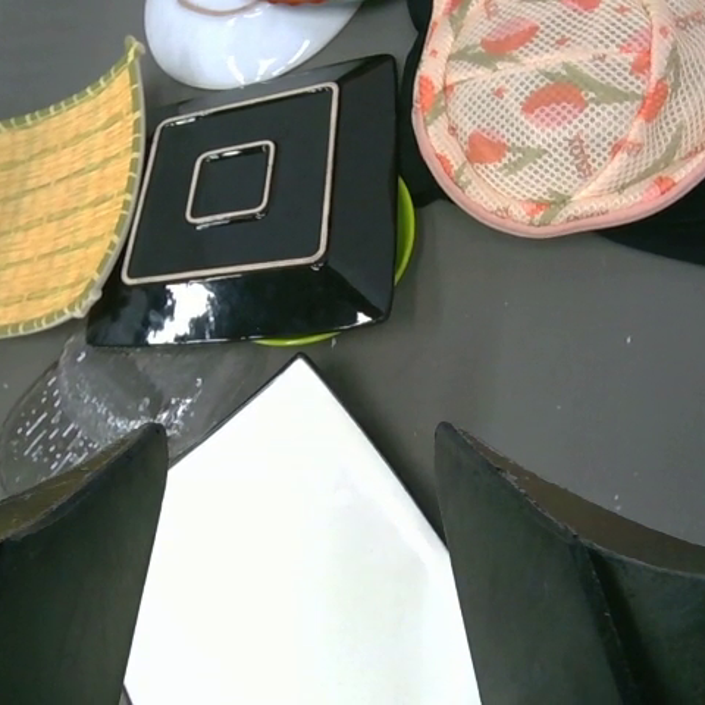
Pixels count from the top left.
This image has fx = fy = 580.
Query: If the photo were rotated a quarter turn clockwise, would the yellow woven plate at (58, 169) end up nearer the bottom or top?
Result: top
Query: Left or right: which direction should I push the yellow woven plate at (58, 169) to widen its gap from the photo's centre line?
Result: left
